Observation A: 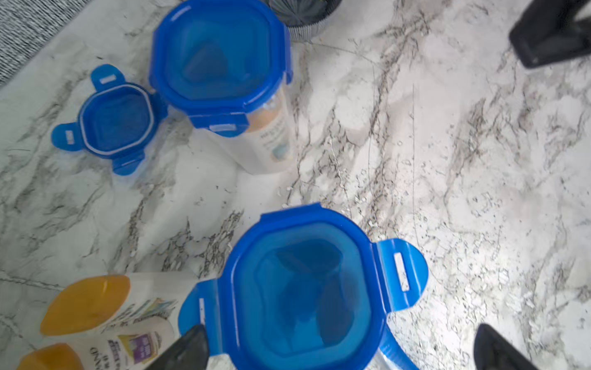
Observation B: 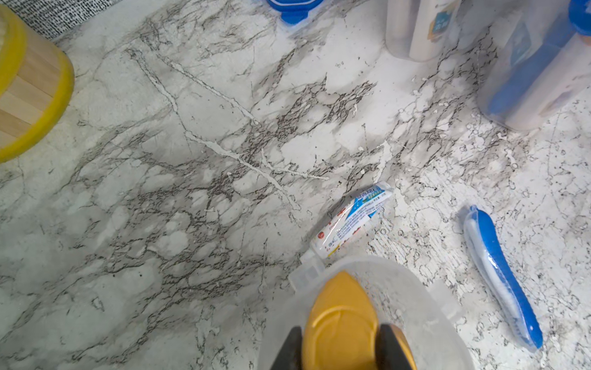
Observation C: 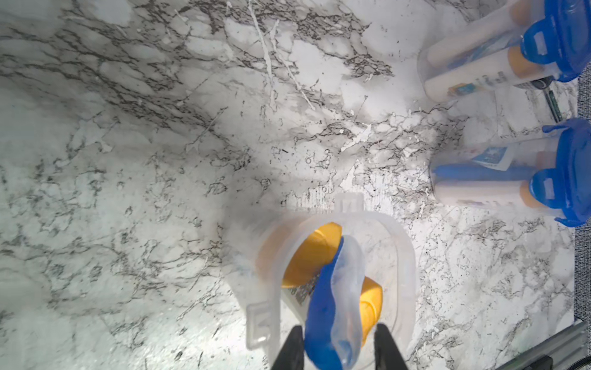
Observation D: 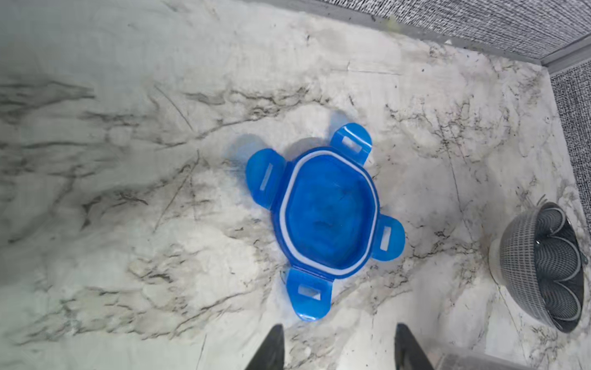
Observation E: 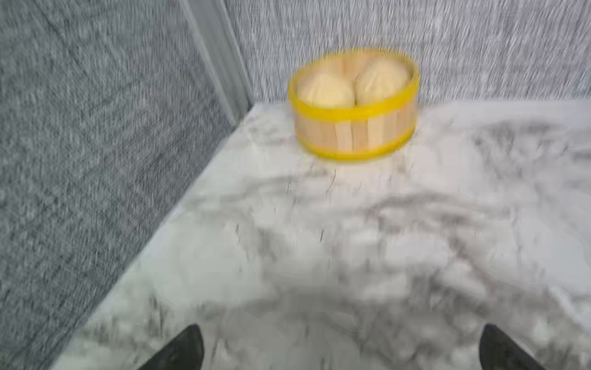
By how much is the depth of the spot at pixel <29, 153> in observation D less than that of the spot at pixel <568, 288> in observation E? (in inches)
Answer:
1.0 inches.
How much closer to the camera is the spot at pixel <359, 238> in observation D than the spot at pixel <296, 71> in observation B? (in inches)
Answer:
4.3 inches.
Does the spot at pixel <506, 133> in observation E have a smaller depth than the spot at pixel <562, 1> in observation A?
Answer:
No.
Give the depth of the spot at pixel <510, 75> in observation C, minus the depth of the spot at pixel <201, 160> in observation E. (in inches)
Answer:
-5.5 inches.
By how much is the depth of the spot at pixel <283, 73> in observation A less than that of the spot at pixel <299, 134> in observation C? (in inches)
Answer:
3.1 inches.
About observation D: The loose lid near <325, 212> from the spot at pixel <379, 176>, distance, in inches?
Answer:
About 2.5 inches.
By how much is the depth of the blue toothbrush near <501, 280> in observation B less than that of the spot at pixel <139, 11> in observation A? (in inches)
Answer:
6.8 inches.
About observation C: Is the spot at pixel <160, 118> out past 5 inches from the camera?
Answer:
Yes.
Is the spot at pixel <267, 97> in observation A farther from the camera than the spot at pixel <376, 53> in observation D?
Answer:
No.
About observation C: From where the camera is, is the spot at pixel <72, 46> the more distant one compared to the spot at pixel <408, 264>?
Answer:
No.
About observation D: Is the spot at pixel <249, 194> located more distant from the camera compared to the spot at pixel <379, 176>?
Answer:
No.
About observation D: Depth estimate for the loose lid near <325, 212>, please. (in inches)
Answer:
About 7.5 inches.
